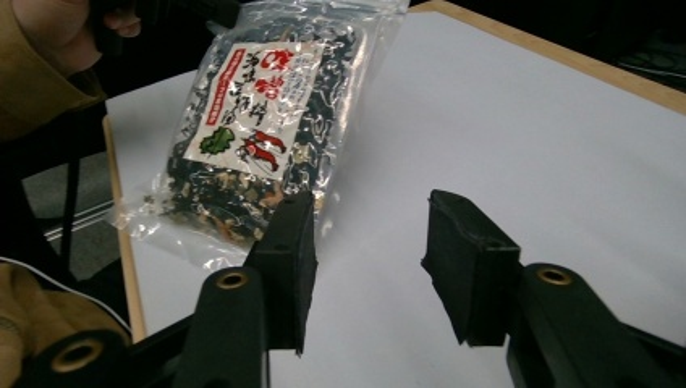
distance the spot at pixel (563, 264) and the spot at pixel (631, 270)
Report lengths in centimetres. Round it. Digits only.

4

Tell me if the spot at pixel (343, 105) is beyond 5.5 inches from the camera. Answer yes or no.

Yes

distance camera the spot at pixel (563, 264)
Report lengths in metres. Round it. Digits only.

0.25

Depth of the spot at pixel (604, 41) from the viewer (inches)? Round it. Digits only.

54

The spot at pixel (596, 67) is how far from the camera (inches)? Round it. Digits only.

18

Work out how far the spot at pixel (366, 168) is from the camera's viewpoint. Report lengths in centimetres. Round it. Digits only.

33

